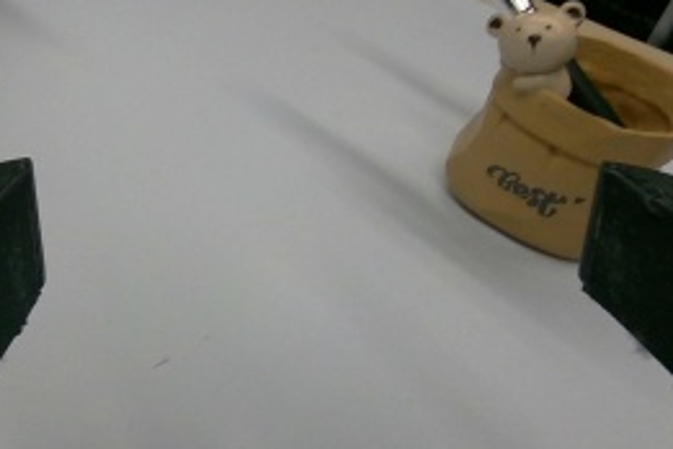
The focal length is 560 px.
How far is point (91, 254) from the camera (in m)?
0.239
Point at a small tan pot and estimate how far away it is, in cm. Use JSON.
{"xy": [535, 145], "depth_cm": 22.9}
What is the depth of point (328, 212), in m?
0.268
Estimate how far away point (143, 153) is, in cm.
28.9
